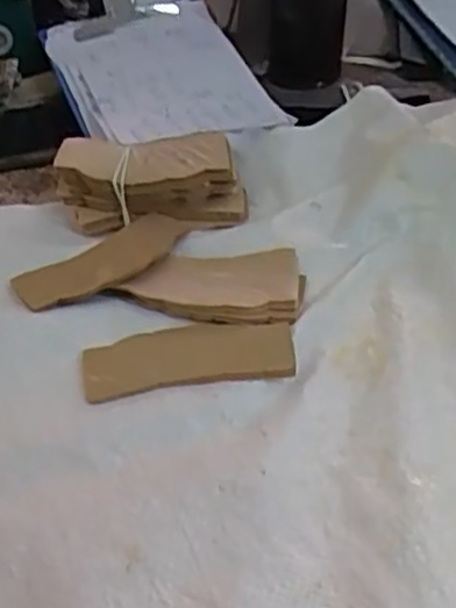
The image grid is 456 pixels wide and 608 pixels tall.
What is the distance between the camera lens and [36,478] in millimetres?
337

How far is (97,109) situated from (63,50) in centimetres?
8.1

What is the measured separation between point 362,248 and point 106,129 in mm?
210

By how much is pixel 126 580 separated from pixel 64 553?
29 millimetres

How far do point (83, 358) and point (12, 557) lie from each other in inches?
4.84

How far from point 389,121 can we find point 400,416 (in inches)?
10.40

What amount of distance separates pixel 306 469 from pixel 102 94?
14.20 inches

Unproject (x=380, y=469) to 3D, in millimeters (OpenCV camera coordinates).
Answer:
(71, 77, 346)

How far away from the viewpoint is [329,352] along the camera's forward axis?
1.344 ft

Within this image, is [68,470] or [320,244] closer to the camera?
[68,470]

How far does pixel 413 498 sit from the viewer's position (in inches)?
12.93

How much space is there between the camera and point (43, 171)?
55.9cm

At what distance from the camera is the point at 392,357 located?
404 millimetres

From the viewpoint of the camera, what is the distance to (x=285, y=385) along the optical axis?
1.252ft

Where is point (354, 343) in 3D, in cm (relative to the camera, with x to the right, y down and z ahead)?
(7.0, 2.2, 41.6)

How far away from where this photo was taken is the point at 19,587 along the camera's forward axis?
0.299 meters

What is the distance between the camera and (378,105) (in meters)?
0.566

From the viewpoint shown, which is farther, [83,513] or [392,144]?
[392,144]

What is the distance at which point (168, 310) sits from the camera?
0.429m

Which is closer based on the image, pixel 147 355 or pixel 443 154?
pixel 147 355

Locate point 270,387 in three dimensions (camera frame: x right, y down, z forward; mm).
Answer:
(22, 43, 381)

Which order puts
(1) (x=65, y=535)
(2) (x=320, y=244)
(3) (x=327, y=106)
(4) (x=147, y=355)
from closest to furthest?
(1) (x=65, y=535) < (4) (x=147, y=355) < (2) (x=320, y=244) < (3) (x=327, y=106)

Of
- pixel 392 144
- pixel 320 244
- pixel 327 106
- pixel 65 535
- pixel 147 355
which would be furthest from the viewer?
pixel 327 106
